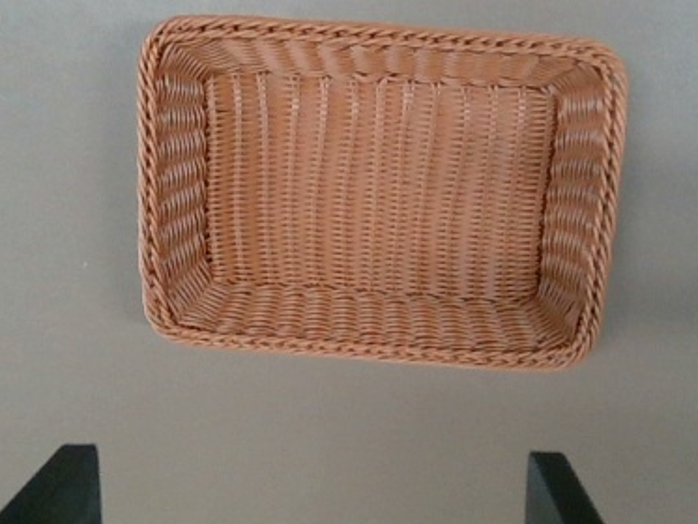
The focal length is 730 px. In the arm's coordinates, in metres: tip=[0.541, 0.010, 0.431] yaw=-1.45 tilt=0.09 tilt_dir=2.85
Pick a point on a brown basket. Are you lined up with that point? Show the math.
Brown basket: at (384, 191)
Spot straight below the gripper: (366, 203)
Gap right in the image ≈ 0.014 m
Gap up in the image ≈ 0.009 m
Image right, in the arm's axes = (cos(yaw), sin(yaw)) = (cos(-1.45), sin(-1.45)) = (0.121, -0.993)
Image up, in the arm's axes = (-sin(yaw), cos(yaw)) = (0.993, 0.121)
Move = gap right × image right + gap up × image up = 0.014 × (0.121, -0.993) + 0.009 × (0.993, 0.121) = (0.011, -0.013) m
Target = tip + move = (0.541, 0.010) + (0.011, -0.013) = (0.552, -0.003) m
Length of the move = √(0.011² + (-0.013)²) = 0.017 m
Lined up (within 0.02 m)? 0.017 < 0.02, so yes
